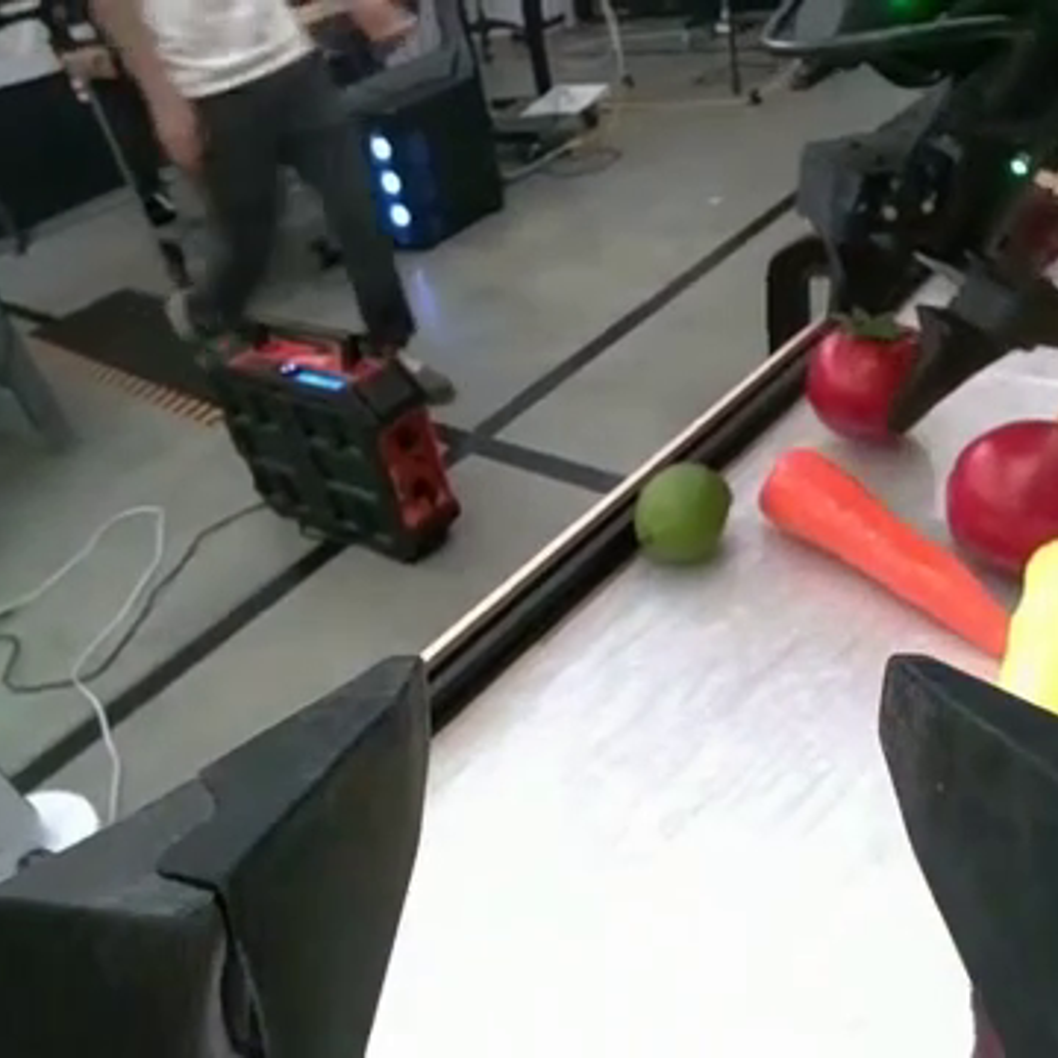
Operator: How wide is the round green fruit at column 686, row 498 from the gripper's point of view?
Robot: 4.5 cm
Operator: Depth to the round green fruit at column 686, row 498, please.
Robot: 46.9 cm
